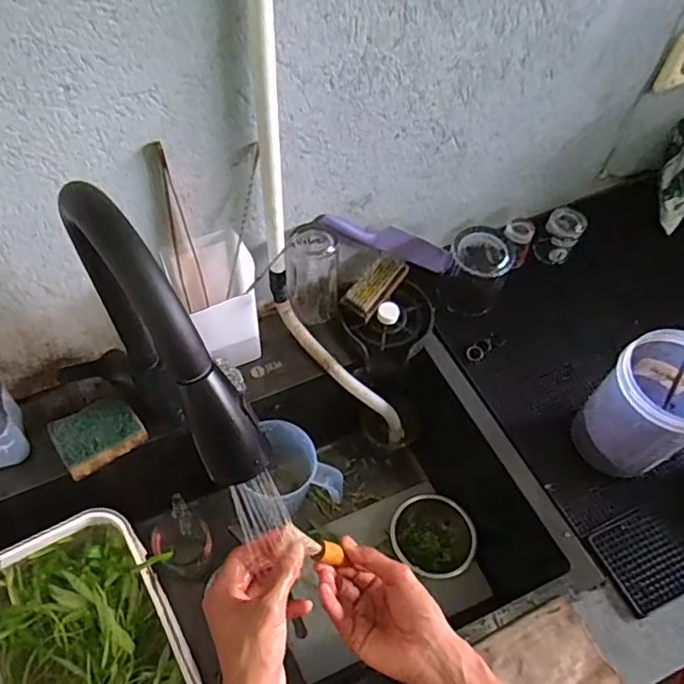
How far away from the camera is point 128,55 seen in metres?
0.48

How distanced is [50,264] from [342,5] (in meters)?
0.37

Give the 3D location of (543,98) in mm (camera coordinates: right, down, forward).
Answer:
(240, -289, 759)

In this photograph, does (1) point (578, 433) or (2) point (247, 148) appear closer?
(2) point (247, 148)

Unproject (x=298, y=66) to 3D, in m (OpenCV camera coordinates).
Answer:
(-0.043, -0.250, 0.565)

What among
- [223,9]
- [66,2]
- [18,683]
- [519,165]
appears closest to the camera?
[66,2]

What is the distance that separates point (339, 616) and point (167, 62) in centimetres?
50.5

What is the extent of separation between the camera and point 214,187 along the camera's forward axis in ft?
2.04

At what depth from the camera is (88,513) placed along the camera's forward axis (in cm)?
64.6

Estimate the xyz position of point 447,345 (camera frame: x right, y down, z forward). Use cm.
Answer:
(14.2, 0.8, 80.9)

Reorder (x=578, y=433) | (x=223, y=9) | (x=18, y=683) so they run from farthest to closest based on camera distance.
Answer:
(x=578, y=433) → (x=18, y=683) → (x=223, y=9)

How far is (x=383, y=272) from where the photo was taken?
0.80 metres

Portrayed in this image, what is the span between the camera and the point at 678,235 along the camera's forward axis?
93.8cm

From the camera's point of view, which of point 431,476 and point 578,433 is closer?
point 578,433

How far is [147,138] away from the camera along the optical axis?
1.773ft

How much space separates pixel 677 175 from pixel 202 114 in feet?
2.32

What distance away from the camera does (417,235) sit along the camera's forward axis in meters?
0.83

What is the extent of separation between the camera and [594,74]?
2.521ft

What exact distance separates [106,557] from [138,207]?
0.39 meters

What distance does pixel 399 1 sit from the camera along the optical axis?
1.855 feet

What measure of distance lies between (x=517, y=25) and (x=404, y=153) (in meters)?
0.16

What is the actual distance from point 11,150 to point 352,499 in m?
0.63

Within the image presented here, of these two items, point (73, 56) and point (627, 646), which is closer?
point (73, 56)
